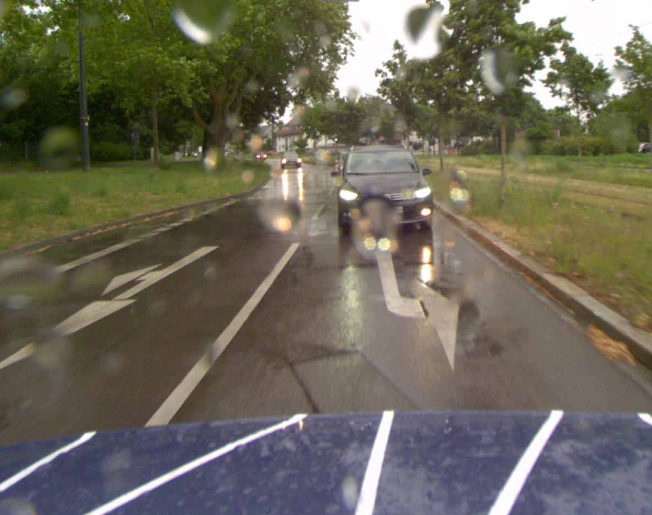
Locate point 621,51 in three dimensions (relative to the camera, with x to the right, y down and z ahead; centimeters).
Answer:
(1249, -851, 1848)

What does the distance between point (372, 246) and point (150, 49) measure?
20034 mm

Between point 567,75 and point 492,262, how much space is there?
21808 millimetres

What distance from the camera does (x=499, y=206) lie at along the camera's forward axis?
34.8 feet

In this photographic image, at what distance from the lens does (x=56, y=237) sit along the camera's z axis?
34.9 feet

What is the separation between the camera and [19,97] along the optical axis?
87.1 feet

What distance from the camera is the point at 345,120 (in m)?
43.7

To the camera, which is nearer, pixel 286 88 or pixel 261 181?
pixel 261 181

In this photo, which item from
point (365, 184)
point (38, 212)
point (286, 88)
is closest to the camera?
point (365, 184)

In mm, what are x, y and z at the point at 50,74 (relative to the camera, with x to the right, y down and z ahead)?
(-17168, -11659, 32355)

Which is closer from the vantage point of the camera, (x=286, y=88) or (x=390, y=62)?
(x=390, y=62)

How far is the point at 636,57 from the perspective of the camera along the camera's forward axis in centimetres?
1891

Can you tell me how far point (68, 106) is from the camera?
105ft

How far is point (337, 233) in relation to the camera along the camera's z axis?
9708mm

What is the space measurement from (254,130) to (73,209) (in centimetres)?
4311

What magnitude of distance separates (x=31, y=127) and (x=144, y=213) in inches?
772

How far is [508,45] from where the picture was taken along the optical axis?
10218 millimetres

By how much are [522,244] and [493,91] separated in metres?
4.12

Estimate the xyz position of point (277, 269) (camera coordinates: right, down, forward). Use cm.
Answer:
(-63, 14, 741)

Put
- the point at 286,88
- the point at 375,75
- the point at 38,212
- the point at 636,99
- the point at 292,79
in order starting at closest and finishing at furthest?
1. the point at 38,212
2. the point at 636,99
3. the point at 375,75
4. the point at 292,79
5. the point at 286,88

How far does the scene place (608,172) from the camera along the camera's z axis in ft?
66.5

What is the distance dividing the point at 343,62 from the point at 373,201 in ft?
82.3

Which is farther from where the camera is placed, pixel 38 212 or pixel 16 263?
pixel 38 212
